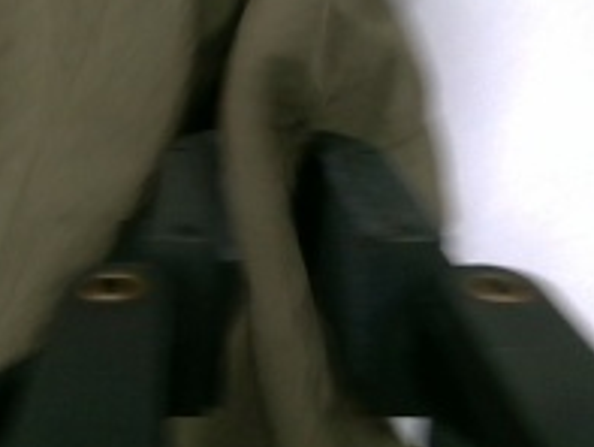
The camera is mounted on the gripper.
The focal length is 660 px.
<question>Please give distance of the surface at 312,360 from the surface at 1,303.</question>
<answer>71 millimetres</answer>
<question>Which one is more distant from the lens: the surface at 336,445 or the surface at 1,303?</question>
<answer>The surface at 1,303</answer>
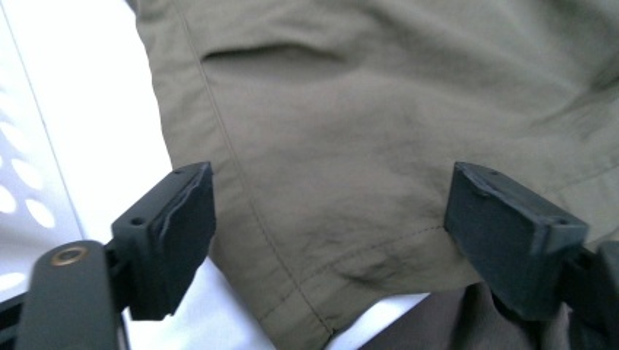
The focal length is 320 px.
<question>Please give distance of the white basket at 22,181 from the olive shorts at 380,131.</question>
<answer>144 millimetres</answer>
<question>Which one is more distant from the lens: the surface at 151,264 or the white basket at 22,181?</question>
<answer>The white basket at 22,181</answer>
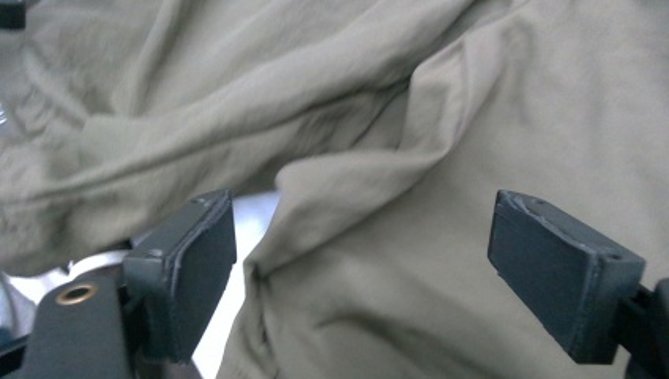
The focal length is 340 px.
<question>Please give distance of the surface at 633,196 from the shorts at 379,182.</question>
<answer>119 millimetres</answer>
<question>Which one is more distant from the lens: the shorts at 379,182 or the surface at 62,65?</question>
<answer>The surface at 62,65</answer>
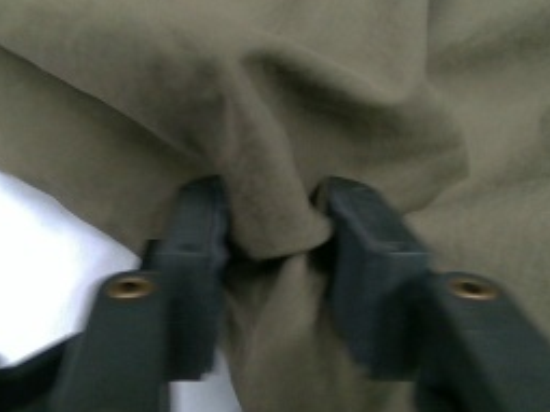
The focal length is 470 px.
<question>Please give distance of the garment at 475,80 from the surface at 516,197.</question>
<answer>48 millimetres</answer>
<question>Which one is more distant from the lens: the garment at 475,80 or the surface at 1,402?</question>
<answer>The garment at 475,80</answer>
